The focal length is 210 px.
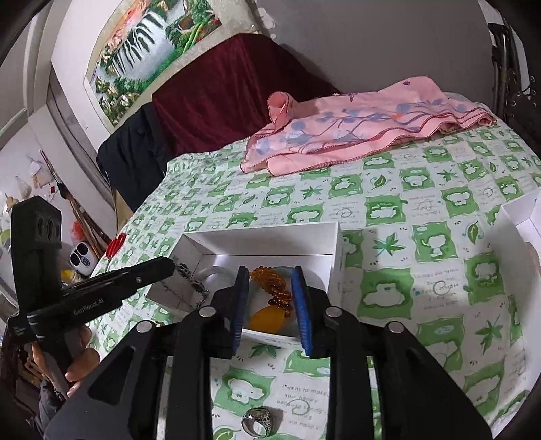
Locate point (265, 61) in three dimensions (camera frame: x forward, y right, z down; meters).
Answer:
(0.412, -0.010, -0.407)

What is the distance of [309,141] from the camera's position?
1.142ft

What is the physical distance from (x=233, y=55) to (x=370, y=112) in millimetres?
346

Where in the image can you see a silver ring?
(259, 420)

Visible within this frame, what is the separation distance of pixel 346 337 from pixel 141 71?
3.623 ft

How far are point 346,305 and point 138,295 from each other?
29.2 centimetres

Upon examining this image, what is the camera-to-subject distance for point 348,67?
472 mm

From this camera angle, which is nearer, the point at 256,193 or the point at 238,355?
the point at 238,355

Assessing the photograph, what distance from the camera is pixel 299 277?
0.11m

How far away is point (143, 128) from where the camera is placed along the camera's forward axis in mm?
736

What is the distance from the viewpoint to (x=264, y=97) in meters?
0.44

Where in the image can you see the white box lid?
[521, 234]

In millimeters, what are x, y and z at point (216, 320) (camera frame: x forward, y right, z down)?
(74, -21, 39)

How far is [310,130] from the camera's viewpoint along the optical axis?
372 millimetres

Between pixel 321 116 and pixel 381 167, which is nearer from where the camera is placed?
pixel 381 167

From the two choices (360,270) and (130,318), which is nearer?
(360,270)

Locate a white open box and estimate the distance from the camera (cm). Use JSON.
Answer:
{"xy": [271, 242], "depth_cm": 20.2}

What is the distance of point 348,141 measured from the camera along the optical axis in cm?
29.4

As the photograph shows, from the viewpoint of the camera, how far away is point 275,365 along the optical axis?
0.443 ft

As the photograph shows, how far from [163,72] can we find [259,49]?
0.51 metres
